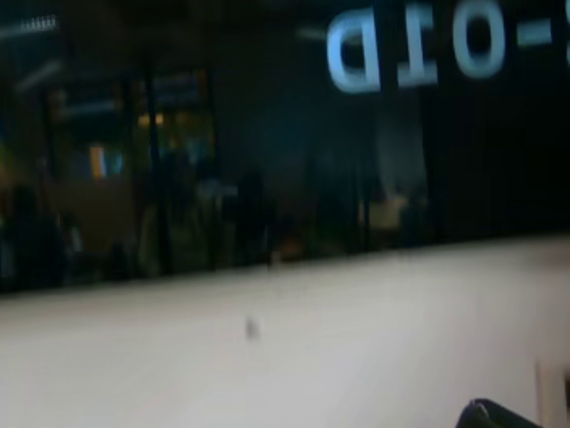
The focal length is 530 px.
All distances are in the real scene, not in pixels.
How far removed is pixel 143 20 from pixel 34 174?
25.8 cm

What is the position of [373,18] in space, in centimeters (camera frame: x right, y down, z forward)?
(11.0, -24.9, 70.1)

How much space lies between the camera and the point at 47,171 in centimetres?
69.9

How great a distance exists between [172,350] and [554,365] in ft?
1.541

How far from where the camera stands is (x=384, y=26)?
703 mm

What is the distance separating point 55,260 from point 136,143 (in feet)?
0.667

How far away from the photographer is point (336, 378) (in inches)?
26.50

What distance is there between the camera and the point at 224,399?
2.175 ft

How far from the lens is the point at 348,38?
2.305 ft

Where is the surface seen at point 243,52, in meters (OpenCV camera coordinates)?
(-0.056, -0.211, 0.696)

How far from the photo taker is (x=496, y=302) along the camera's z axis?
2.250 ft

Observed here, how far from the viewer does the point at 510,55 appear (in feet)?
2.339

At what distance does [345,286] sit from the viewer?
2.233 feet

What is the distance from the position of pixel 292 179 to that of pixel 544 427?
432 mm

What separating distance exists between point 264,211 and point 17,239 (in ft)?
1.164

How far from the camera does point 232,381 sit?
666 millimetres

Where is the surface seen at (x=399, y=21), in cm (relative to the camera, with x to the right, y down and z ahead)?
(14.3, -24.4, 70.3)

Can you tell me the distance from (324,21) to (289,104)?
0.113m
